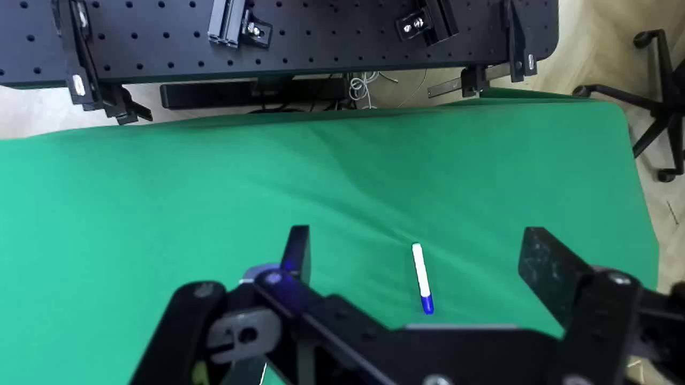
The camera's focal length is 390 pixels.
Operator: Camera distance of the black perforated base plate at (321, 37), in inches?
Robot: 20.5
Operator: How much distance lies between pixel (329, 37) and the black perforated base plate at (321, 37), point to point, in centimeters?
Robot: 1.2
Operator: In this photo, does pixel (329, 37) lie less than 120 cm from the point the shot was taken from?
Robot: Yes.
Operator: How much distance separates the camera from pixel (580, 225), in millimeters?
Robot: 782
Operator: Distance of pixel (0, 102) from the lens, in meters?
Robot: 1.025
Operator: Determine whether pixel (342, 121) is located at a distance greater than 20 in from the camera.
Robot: Yes.
